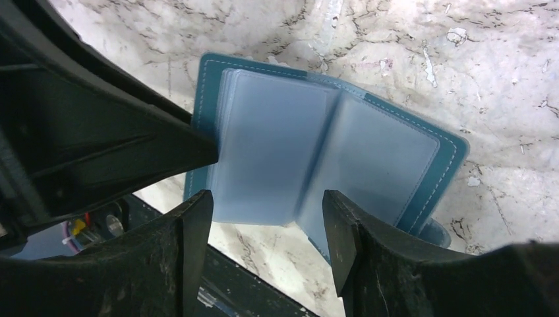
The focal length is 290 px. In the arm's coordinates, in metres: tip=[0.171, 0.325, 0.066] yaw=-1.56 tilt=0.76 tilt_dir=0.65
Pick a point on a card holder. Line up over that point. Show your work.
Card holder: at (311, 137)
Going straight down, the gripper lands at: (293, 178)
Gap right in the image ≈ 0.009 m
Gap up in the image ≈ 0.026 m
Image right, in the arm's axes = (cos(yaw), sin(yaw)) = (cos(-1.56), sin(-1.56)) = (0.011, -1.000)
Image up, in the arm's axes = (-sin(yaw), cos(yaw)) = (1.000, 0.011)
Move = gap right × image right + gap up × image up = 0.009 × (0.011, -1.000) + 0.026 × (1.000, 0.011) = (0.026, -0.009) m
New position = tip + move = (0.171, 0.325) + (0.026, -0.009) = (0.197, 0.316) m
Distance to move = √(0.026² + (-0.009)²) = 0.028 m
Lined up before moving (within 0.02 m)? 0.028 ≥ 0.02, so no
